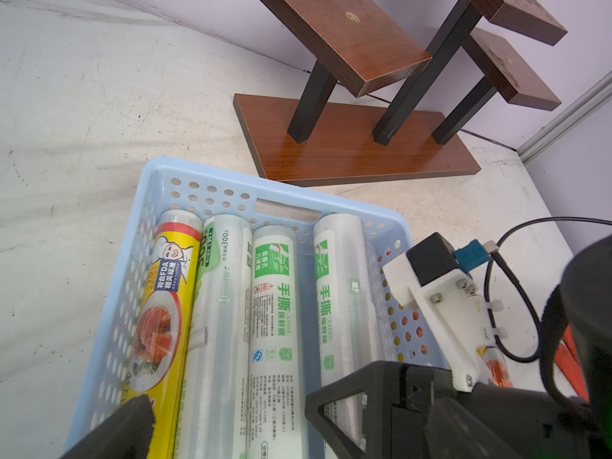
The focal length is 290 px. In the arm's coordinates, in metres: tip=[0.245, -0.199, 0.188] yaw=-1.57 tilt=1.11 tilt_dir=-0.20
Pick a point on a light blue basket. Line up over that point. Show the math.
Light blue basket: at (200, 189)
Spot straight below the gripper: (226, 437)
Gap right in the picture ≈ -0.051 m
Gap up in the picture ≈ 0.171 m
Picture right, in the arm's axes = (cos(yaw), sin(yaw)) = (cos(-1.57), sin(-1.57)) = (0.001, -1.000)
Picture up, in the arm's axes = (-sin(yaw), cos(yaw)) = (1.000, 0.001)
Move = gap right × picture right + gap up × picture up = -0.051 × (0.001, -1.000) + 0.171 × (1.000, 0.001) = (0.171, 0.051) m
Target = tip + move = (0.245, -0.199) + (0.171, 0.051) = (0.416, -0.148) m
Distance to move = √(0.171² + 0.051²) = 0.178 m
Lined up already (within 0.02 m)? 0.178 ≥ 0.02, so no
